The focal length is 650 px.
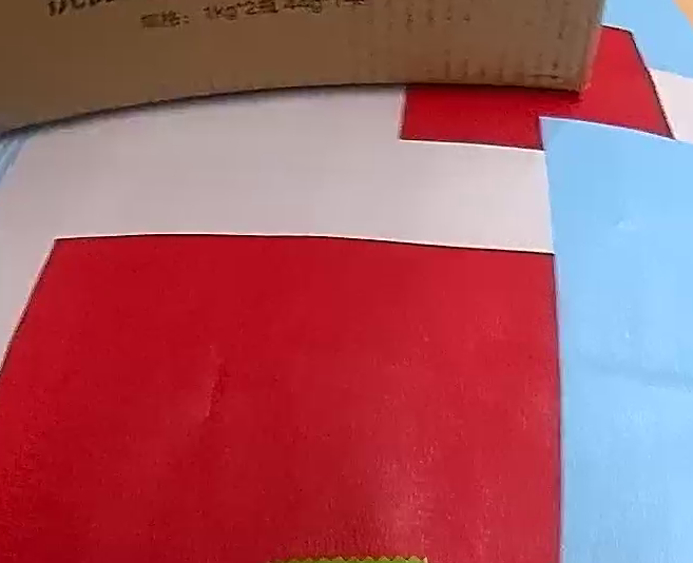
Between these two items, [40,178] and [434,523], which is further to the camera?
[40,178]

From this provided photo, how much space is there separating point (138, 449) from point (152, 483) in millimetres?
10

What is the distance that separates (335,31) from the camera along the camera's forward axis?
0.21 m

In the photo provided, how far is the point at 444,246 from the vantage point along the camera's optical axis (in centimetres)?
18.1

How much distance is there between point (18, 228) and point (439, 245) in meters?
0.14

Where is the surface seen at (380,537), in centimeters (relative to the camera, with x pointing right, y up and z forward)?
(0.7, -5.4, 13.0)

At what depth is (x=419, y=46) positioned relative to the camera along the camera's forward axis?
213 millimetres

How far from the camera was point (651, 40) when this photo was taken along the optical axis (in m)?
0.26

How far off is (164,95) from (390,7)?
3.42 inches

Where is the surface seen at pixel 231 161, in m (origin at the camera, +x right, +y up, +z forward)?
(-0.037, 0.041, 0.212)

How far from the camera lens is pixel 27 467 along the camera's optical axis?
146 mm

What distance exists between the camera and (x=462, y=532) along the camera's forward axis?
0.423ft

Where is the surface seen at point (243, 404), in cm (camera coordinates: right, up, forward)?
(-2.5, -2.9, 15.3)

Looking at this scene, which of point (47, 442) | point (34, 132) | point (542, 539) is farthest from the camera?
point (34, 132)

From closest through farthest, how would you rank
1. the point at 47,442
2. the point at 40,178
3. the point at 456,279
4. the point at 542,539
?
the point at 542,539, the point at 47,442, the point at 456,279, the point at 40,178

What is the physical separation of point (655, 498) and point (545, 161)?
0.374 ft

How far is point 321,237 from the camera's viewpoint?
18.6cm

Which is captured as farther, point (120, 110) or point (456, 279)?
point (120, 110)

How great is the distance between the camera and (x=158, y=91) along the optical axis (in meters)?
0.23

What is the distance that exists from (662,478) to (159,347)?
12.9cm

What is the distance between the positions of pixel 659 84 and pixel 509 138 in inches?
3.28

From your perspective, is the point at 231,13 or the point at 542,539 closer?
the point at 542,539

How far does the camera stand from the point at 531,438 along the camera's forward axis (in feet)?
0.47
